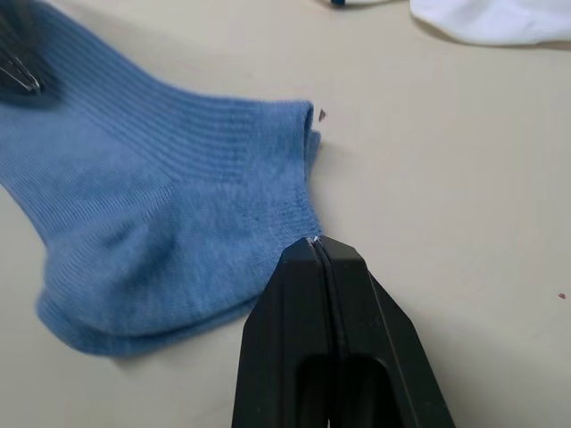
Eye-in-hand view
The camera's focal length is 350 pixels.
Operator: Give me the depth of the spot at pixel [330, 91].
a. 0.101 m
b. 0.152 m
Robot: b. 0.152 m
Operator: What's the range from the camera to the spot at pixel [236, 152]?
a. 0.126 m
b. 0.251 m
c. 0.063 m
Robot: a. 0.126 m
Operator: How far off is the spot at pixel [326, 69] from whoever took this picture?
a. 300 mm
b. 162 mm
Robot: b. 162 mm
